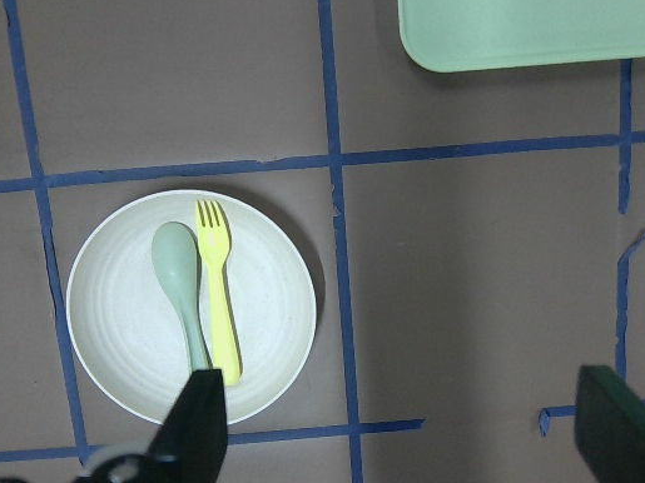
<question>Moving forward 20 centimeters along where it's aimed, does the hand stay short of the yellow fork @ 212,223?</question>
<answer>Yes</answer>
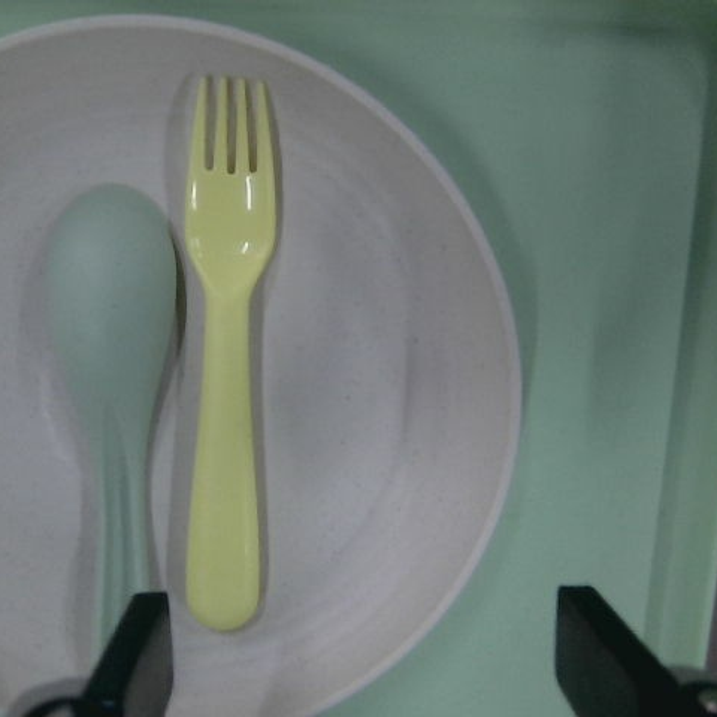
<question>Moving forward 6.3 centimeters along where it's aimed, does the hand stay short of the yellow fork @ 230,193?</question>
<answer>No</answer>
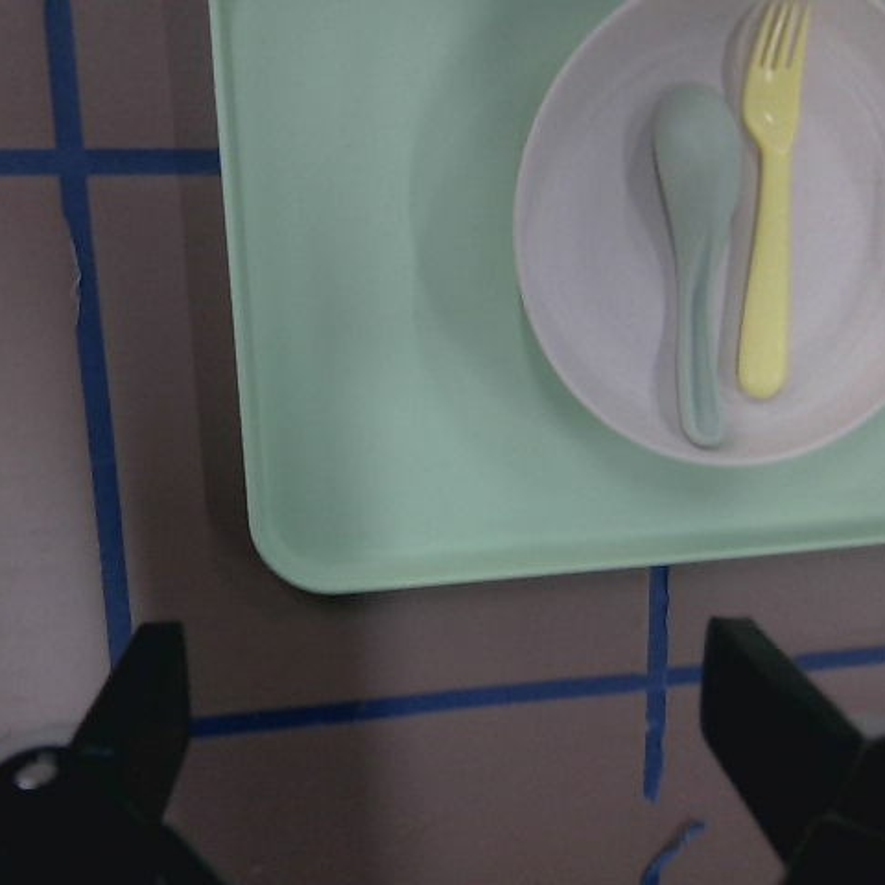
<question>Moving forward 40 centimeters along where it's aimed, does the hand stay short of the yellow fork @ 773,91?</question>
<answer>No</answer>
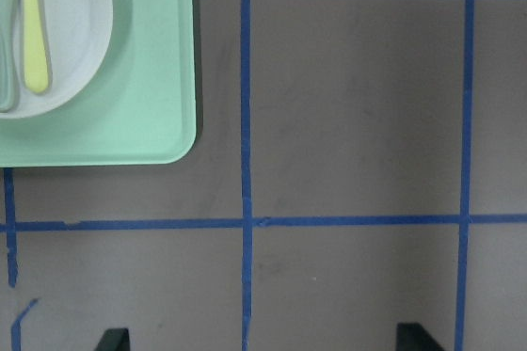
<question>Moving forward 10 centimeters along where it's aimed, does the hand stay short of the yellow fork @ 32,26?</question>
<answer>Yes</answer>
